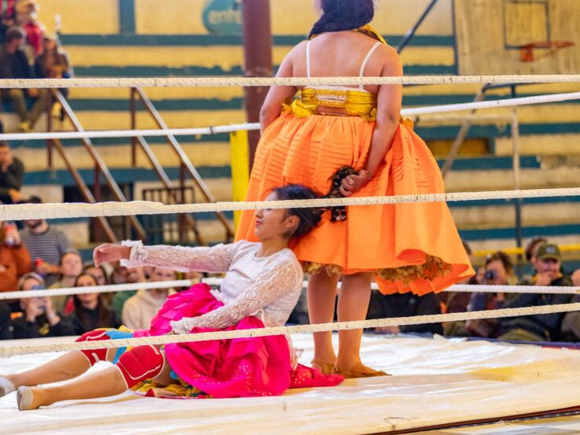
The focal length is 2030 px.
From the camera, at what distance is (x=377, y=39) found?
5.15 m

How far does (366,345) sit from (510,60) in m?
9.12

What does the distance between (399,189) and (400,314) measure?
326cm

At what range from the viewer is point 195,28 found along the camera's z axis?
1652cm

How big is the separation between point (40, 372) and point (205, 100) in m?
11.0

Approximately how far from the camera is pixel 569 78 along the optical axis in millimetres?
4602

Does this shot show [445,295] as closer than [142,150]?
Yes

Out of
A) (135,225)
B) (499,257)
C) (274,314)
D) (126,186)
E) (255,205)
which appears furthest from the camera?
(126,186)

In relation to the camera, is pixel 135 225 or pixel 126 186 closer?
pixel 135 225

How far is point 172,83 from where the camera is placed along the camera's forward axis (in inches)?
160

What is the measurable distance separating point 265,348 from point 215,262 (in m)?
0.48

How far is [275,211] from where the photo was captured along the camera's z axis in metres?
4.92

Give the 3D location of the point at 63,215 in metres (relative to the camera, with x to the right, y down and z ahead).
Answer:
(-0.39, 0.00, 3.54)

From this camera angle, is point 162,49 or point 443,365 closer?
point 443,365

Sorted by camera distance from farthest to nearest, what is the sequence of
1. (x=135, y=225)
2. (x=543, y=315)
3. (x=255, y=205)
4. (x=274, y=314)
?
1. (x=135, y=225)
2. (x=543, y=315)
3. (x=274, y=314)
4. (x=255, y=205)

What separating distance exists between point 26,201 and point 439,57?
5998 millimetres

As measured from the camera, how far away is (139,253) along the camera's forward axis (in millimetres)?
4975

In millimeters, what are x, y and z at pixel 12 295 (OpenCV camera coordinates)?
(-692, 194, 5051)

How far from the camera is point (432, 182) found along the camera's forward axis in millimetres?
5148

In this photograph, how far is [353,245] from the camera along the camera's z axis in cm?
500

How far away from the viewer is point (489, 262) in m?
8.79

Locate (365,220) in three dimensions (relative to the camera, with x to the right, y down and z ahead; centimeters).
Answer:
(19, 1, 500)

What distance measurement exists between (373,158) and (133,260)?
2.10 feet
